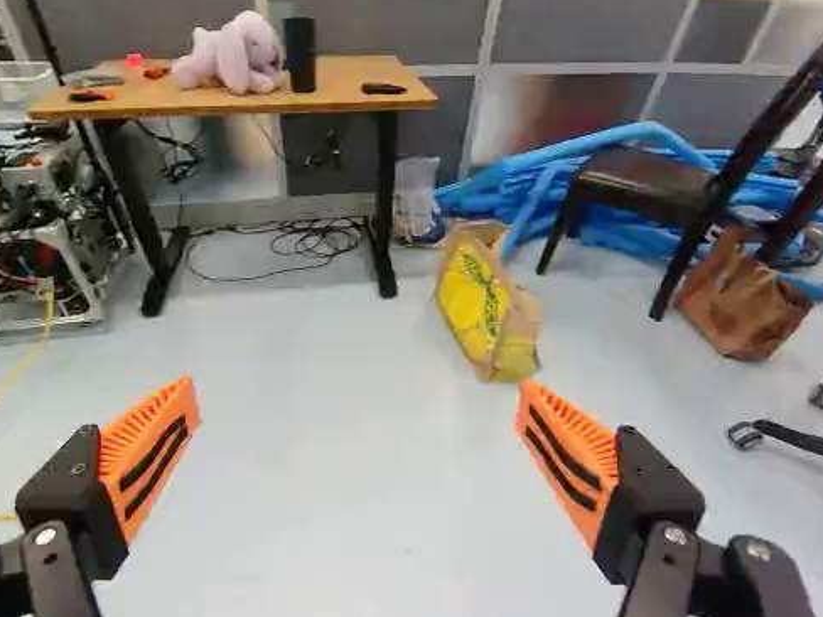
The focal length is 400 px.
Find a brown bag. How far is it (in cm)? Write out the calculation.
Location: (736, 300)
Edges: (703, 334), (771, 270)
Size in the image = sqrt((771 - 703)^2 + (334 - 270)^2) = 93 px
Actual size ≈ 28.7 cm
Distance from the camera = focal length * actual size / size in the image = 400 * 28.7 / 93 = 123.4 cm
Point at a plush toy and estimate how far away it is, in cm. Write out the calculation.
Location: (236, 53)
Edges: (189, 52), (280, 52)
Size in the image = 280 - 189 = 91 px
Actual size ≈ 24.9 cm
Distance from the camera = focal length * actual size / size in the image = 400 * 24.9 / 91 = 109.5 cm
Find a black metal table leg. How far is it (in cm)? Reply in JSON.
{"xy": [162, 258], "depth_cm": 154.6}
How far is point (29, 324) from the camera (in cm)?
132.1
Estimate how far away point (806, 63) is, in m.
1.129
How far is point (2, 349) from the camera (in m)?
1.334
